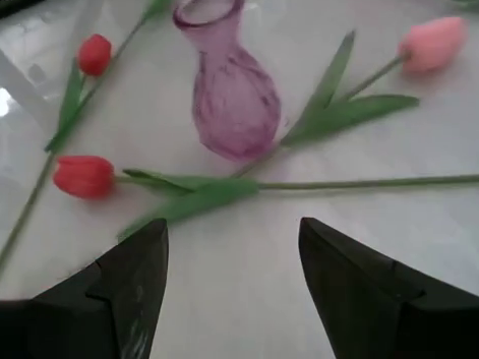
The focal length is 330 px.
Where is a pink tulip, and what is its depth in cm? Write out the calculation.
Position in the image: (433, 43)
Endpoints: (405, 54), (465, 39)
Apparent size = √((465 - 405)² + (54 - 39)²) = 62 px
True size ≈ 4.3 cm
Distance = focal length · true size / apparent size = 330 · 4.3 / 62 = 22.9 cm
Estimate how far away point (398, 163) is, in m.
0.21
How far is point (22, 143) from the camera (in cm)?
33.5
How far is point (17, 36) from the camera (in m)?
0.48
